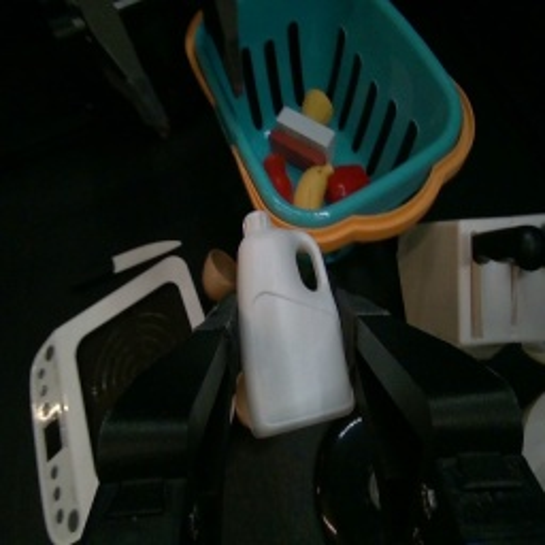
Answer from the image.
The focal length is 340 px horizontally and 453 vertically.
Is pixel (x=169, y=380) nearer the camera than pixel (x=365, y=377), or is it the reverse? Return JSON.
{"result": "pixel (x=169, y=380)"}
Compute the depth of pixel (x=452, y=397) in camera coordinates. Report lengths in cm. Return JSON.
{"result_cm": 7.3}
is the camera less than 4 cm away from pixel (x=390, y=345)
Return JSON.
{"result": false}
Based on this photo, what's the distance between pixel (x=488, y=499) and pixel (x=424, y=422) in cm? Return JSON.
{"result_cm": 1.5}
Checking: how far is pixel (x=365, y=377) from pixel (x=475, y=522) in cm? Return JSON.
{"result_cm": 5.6}
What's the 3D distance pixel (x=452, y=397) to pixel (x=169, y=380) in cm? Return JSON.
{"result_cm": 6.8}
